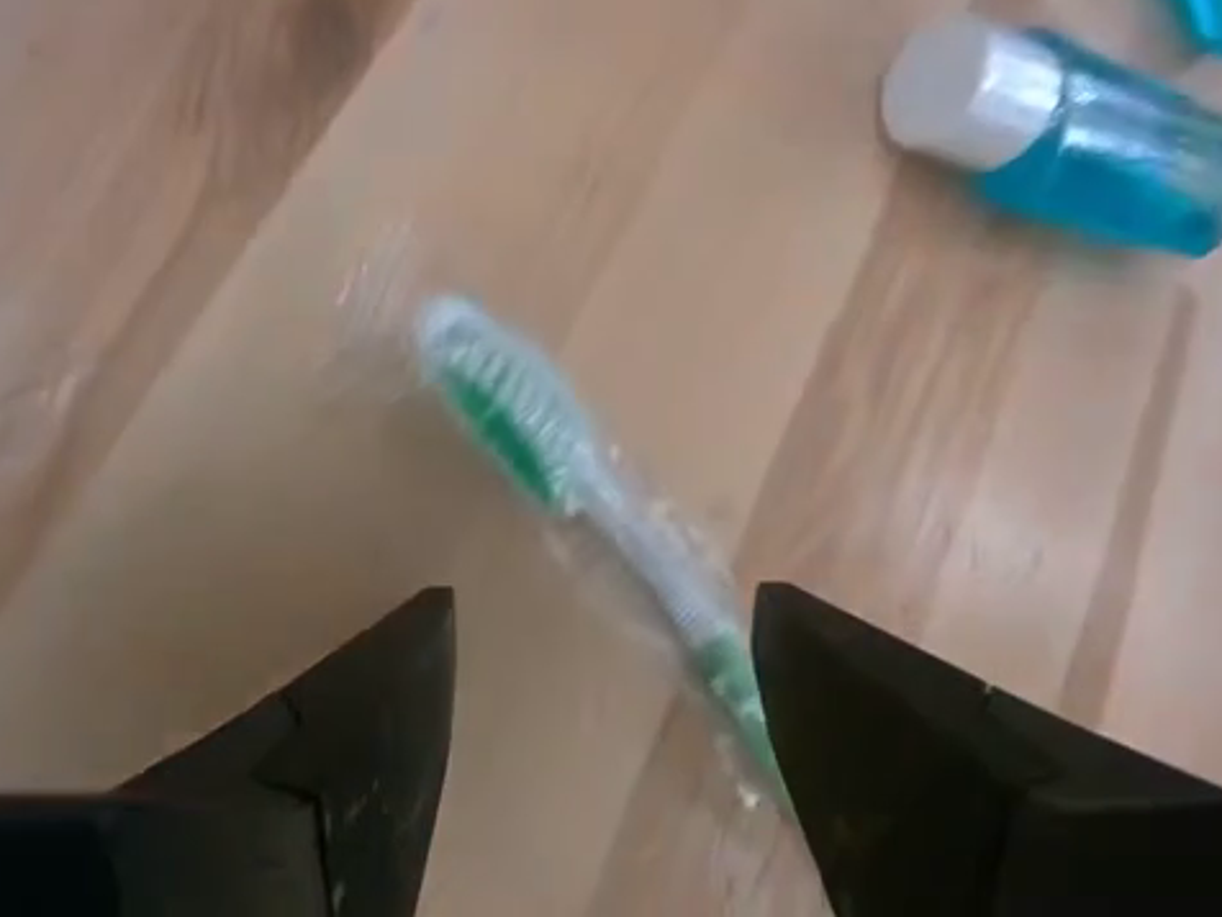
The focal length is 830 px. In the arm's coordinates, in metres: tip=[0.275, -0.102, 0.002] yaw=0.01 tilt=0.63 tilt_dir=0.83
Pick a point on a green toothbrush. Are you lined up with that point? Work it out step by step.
Green toothbrush: pixel (650, 563)
Going straight down, the gripper lands at: (564, 601)
Error right in the picture ≈ 0.015 m
Error up in the picture ≈ 0.005 m
Picture right, in the arm's axes = (cos(yaw), sin(yaw)) = (cos(0.01), sin(0.01)) = (1.000, 0.010)
Picture up, in the arm's axes = (-sin(yaw), cos(yaw)) = (-0.010, 1.000)
Move = error right × picture right + error up × picture up = 0.015 × (1.000, 0.010) + 0.005 × (-0.010, 1.000) = (0.015, 0.005) m
Goal = tip + move = (0.275, -0.102) + (0.015, 0.005) = (0.290, -0.097) m
Distance to move = √(0.015² + 0.005²) = 0.016 m
Lined up (within 0.02 m)? 0.016 < 0.02, so yes
